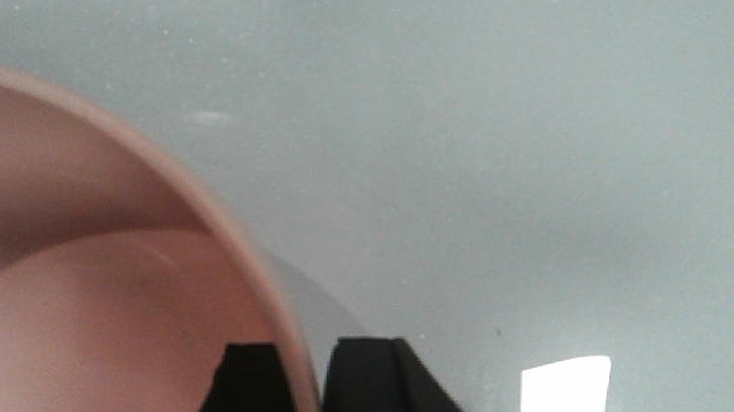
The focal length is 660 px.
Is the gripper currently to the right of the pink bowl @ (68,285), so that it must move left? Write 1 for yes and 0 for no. 1
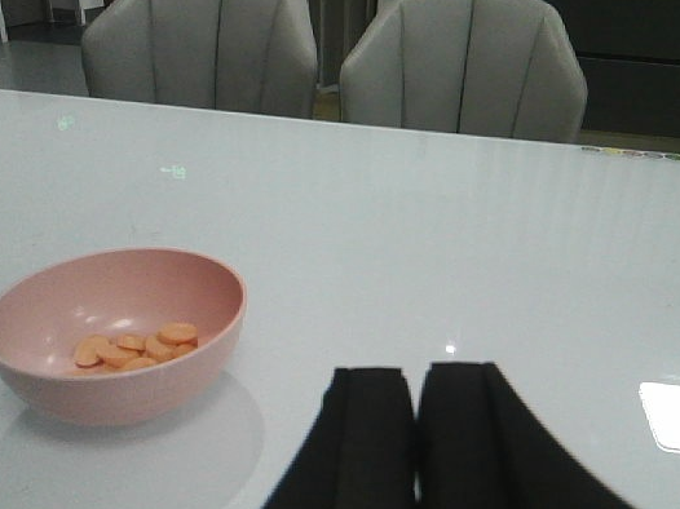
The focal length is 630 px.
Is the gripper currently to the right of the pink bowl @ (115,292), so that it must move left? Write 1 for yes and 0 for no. 1
